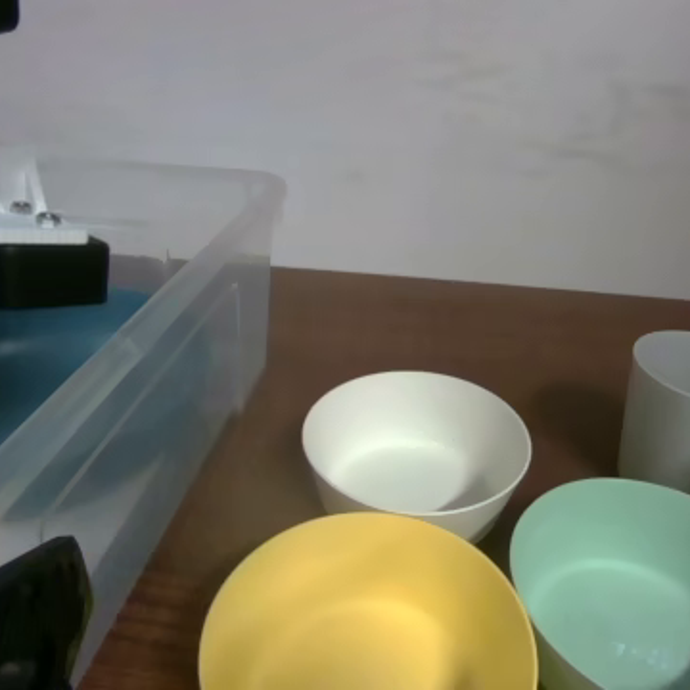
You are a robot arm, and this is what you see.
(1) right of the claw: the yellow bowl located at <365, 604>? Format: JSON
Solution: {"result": false}
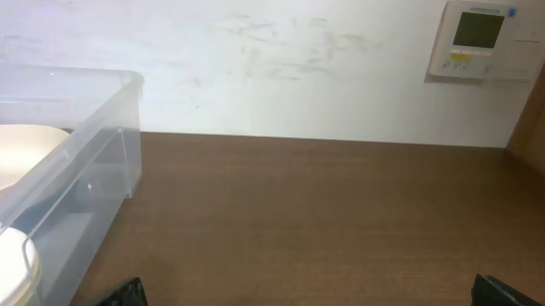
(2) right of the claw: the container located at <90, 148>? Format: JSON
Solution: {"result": false}
